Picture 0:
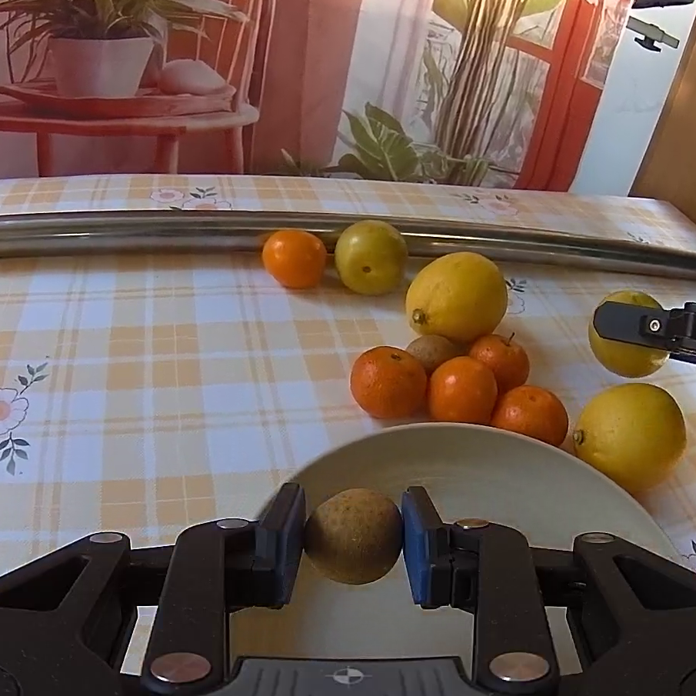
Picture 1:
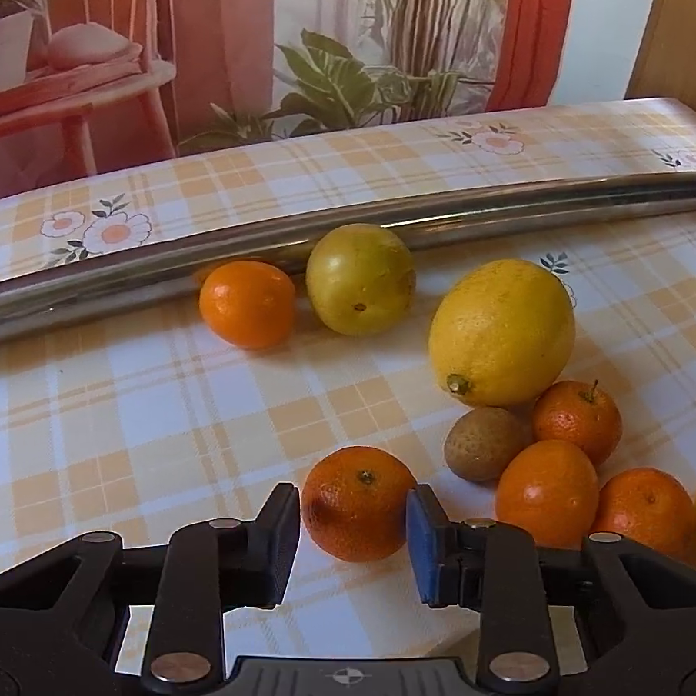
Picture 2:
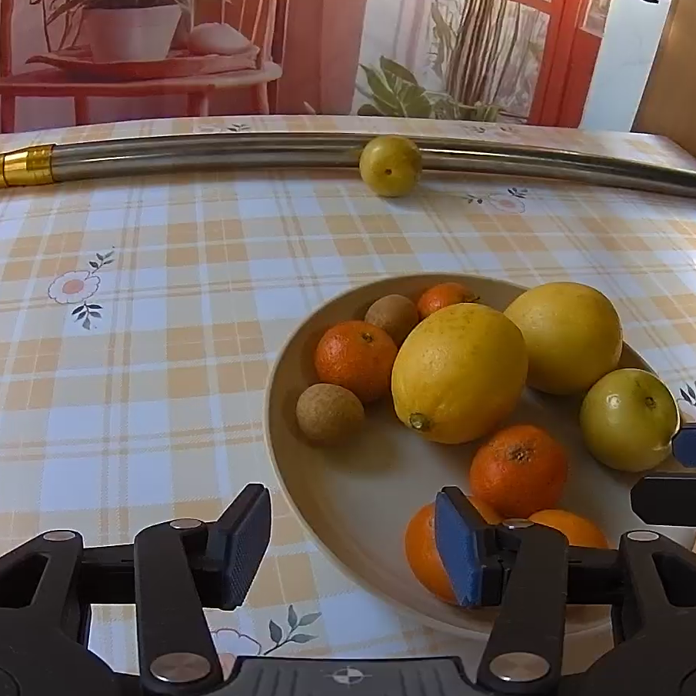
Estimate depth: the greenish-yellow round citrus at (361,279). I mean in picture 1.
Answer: 22.3 cm.
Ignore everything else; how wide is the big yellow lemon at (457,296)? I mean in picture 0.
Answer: Best guess: 5.6 cm.
